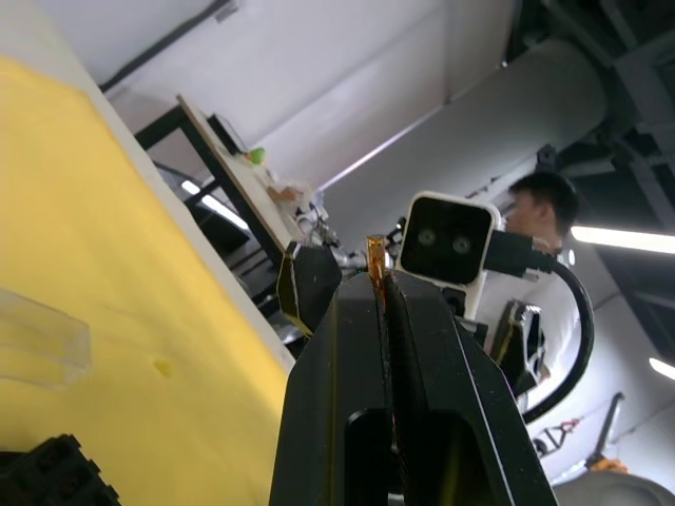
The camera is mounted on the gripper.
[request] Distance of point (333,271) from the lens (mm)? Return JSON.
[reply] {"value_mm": 187}
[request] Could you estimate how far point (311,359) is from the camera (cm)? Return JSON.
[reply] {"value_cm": 6.8}
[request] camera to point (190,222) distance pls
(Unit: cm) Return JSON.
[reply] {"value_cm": 64.7}
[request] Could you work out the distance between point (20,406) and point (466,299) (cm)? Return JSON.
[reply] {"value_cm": 22.7}
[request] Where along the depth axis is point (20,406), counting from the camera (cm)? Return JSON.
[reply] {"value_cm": 20.0}
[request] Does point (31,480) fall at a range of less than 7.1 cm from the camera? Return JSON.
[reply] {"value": false}
